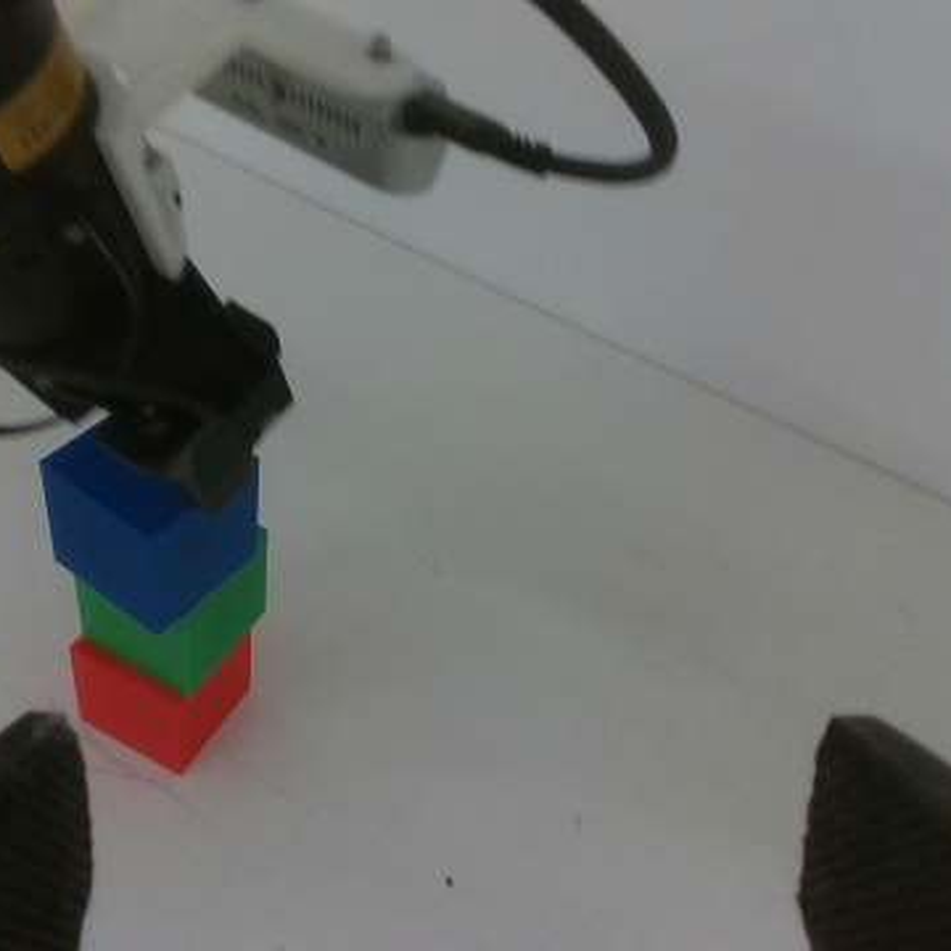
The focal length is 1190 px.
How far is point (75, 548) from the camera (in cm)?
41.6
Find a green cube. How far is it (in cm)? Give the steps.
Position in the image: (175, 651)
Edges: (102, 646), (265, 601)
Size in pixels = √((265 - 102)² + (646 - 601)²) = 169 px
Real size ≈ 6.4 cm
Distance = focal length × real size / size in pixels = 1190 × 6.4 / 169 = 45.1 cm
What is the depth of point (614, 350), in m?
0.713
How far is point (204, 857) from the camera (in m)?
0.473
